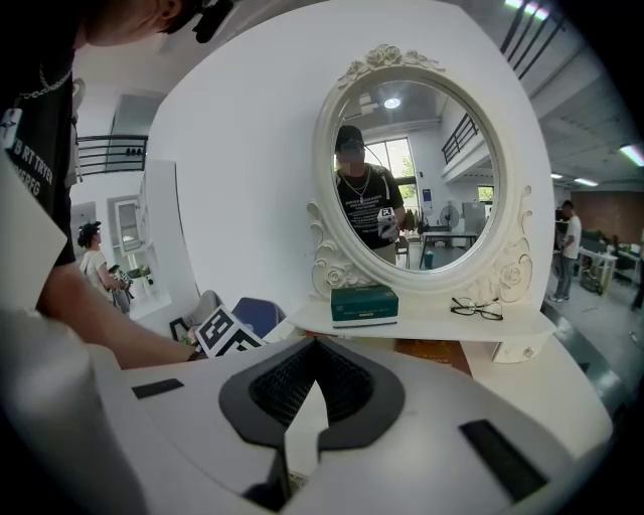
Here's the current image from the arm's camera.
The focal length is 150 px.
<question>distance from camera to the spot at (326, 214) (cm)? Round it. Answer in a sentence.</question>
<answer>It's 41 cm away.</answer>
<question>Which is closest to the camera between the spot at (195, 312) and the spot at (396, 162)? Answer in a sentence.</question>
<answer>It looks like the spot at (396, 162) is nearer.</answer>
<question>Find the distance between the spot at (326, 214) and the spot at (195, 312). (in cm) Round it. Tell me briefly.</question>
<answer>Estimated: 129 cm.</answer>
<question>Need the farther of the spot at (411, 349) and the spot at (338, 280) from the camera. Answer in a sentence.</question>
<answer>The spot at (338, 280) is the farther one.</answer>
<question>Compute the depth of the spot at (229, 161) in camera coordinates. (in cm) Round it. Answer in a sentence.</question>
<answer>I'd estimate 58 cm.</answer>
<question>what depth is the spot at (407, 134) at
(in cm) Round it. Tell me briefly.</question>
<answer>31 cm from the camera.</answer>
